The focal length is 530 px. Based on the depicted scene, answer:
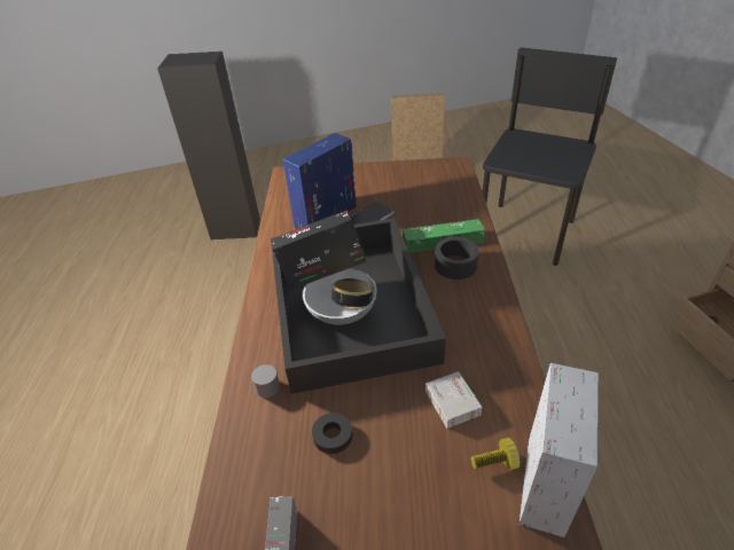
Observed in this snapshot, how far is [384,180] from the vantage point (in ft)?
5.09

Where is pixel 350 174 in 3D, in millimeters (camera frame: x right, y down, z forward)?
(-43, -262, 1374)

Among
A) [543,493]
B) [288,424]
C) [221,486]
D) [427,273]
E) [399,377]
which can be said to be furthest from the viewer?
[427,273]

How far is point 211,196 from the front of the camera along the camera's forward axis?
2653 millimetres

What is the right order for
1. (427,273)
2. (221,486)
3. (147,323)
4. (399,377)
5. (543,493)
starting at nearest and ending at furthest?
(543,493) < (221,486) < (399,377) < (427,273) < (147,323)

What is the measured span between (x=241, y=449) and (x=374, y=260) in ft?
1.79

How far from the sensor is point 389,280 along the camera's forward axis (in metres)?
1.22

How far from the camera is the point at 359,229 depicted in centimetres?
126.1

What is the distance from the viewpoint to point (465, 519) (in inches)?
31.59

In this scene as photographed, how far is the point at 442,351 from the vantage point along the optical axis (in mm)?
1002

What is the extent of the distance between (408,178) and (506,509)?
98.8cm

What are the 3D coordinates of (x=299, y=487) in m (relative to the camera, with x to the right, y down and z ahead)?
(-0.109, 0.345, 0.854)

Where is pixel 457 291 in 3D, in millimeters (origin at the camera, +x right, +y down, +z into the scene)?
(201, 37, 1180)

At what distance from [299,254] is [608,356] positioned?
154.4cm

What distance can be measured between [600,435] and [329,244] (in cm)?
133.1

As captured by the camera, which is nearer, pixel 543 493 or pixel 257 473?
pixel 543 493

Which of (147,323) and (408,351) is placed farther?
(147,323)

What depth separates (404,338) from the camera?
1079 millimetres

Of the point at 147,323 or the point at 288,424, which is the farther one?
the point at 147,323

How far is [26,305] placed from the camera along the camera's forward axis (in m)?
2.52

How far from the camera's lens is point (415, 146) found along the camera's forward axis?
2.85m

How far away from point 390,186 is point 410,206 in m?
0.12

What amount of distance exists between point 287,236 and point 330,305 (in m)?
0.18
